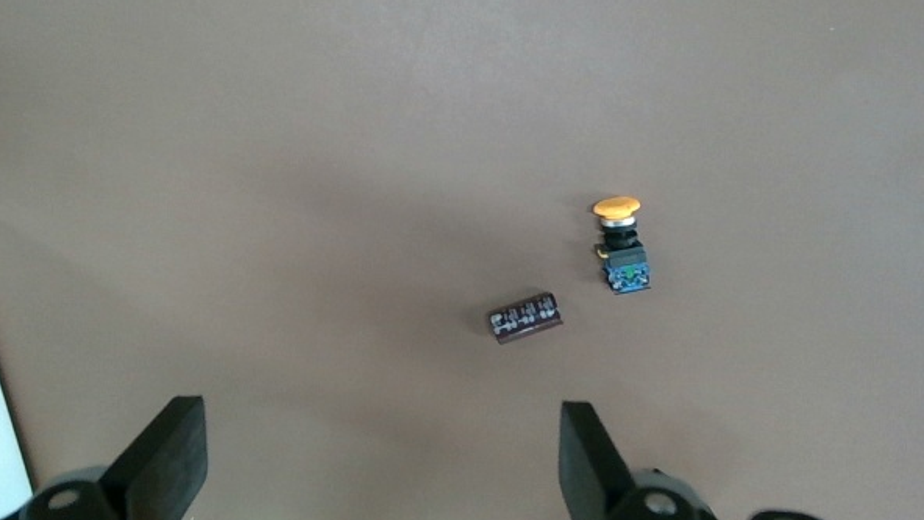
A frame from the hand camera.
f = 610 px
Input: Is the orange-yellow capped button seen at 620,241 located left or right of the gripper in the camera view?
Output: Right.
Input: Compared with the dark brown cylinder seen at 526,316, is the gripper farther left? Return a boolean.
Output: True
